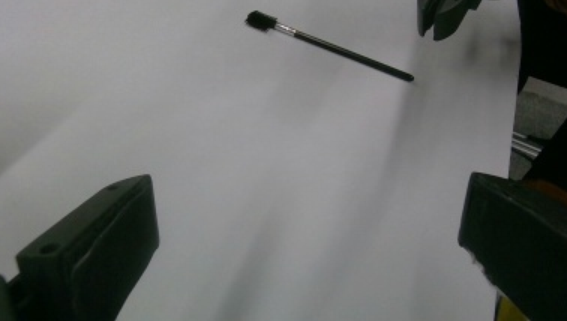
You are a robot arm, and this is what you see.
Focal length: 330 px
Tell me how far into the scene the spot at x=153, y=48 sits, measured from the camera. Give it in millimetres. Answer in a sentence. In camera coordinates, the spot at x=153, y=48 has a depth of 269 millimetres.
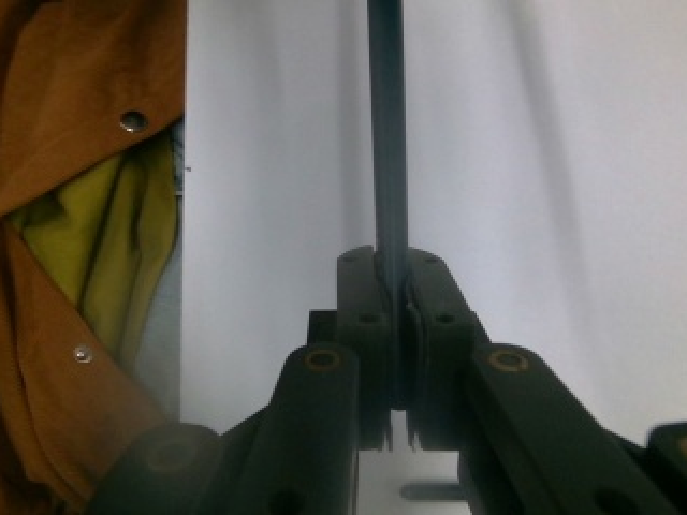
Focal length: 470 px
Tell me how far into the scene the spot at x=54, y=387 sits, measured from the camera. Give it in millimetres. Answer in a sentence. In camera coordinates, the spot at x=54, y=387 has a depth of 254 millimetres.
